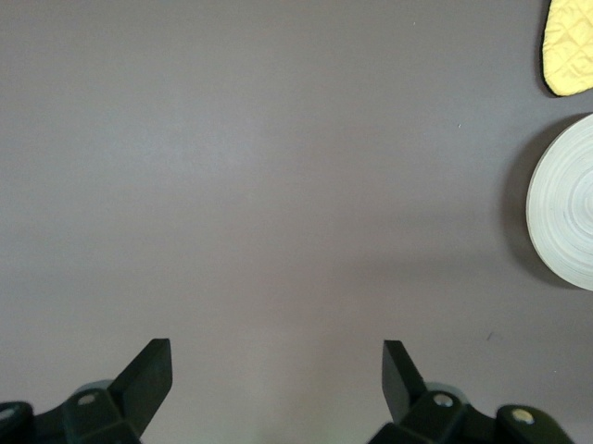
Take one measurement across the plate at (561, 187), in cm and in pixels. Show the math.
Physical span ≈ 22.8 cm
Opposite edges: (559, 135), (559, 276)
Apparent span = 276 - 135 = 141 px
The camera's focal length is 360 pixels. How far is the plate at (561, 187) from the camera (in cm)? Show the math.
Distance = focal length · physical span / apparent span = 360 · 22.8 / 141 = 58.2 cm
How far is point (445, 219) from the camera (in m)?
0.615
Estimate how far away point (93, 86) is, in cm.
60.2
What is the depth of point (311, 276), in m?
0.635
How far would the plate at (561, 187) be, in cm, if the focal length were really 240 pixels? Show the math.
Distance = focal length · physical span / apparent span = 240 · 22.8 / 141 = 38.8 cm
